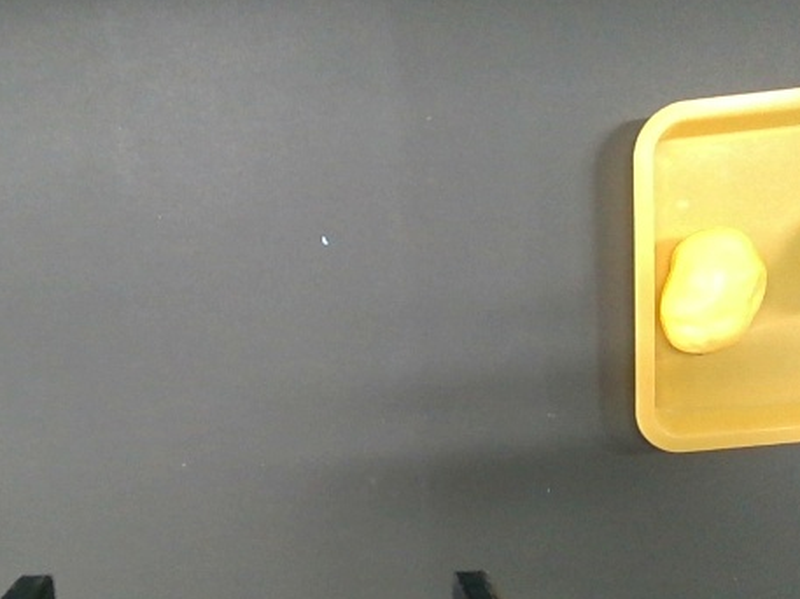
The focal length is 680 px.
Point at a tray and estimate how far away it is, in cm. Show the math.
Position in the image: (758, 165)
Edge pixels: (743, 95), (743, 445)
Apparent span = 445 − 95 = 350 px
Actual span ≈ 26.2 cm
Distance from the camera = focal length × actual span / apparent span = 680 × 26.2 / 350 = 50.9 cm
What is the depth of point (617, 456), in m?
0.56
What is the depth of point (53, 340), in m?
0.56
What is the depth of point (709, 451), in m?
0.56
